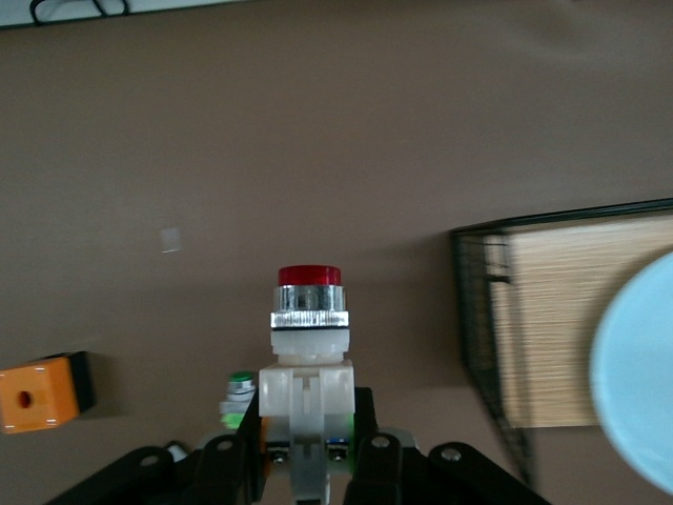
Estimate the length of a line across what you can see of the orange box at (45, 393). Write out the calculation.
True size ≈ 8.2 cm
Opposite edges: (39, 359), (52, 428)
Size in pixels = √((52 − 39)² + (428 − 359)²) = 70 px
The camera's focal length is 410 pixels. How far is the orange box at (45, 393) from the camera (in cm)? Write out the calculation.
Distance = focal length × true size / size in pixels = 410 × 8.2 / 70 = 48.0 cm
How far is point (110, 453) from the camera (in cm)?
54.3
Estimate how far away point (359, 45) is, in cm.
46.4
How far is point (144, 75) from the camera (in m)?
0.507
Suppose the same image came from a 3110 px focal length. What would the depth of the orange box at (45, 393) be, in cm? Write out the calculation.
Distance = focal length × true size / size in pixels = 3110 × 8.2 / 70 = 364.3 cm
